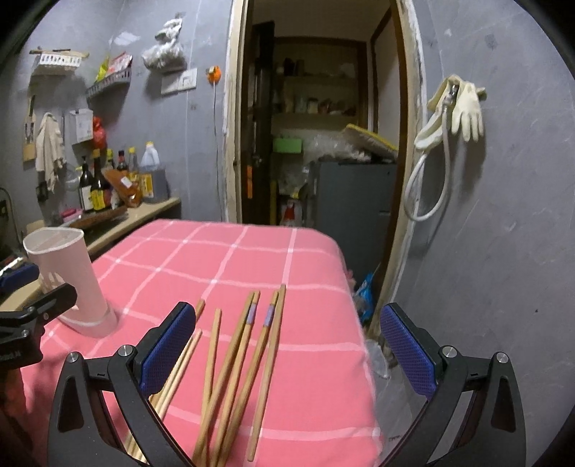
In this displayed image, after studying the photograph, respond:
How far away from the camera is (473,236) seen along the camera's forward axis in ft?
1.660

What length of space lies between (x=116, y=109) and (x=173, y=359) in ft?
3.962

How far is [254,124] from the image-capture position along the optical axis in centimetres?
138.9

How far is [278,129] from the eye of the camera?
74.83 inches

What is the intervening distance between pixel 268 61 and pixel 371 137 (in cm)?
100.6

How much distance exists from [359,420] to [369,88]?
2175mm

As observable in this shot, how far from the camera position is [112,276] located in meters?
0.302

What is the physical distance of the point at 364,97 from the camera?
1601 millimetres

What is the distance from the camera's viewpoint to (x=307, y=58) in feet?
5.157

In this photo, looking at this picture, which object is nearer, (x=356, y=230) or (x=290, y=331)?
(x=290, y=331)

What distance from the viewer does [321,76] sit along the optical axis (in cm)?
163.9

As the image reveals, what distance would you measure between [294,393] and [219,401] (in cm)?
6.9

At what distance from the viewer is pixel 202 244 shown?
0.420 m

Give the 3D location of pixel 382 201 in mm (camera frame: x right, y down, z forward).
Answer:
(552, -218, 1158)

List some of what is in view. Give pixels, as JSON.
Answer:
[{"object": "holder", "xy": [68, 280]}]

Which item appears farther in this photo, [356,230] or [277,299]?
[356,230]

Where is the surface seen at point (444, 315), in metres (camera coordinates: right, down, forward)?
(0.580, 0.274, 0.620)

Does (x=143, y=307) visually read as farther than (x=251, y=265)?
No
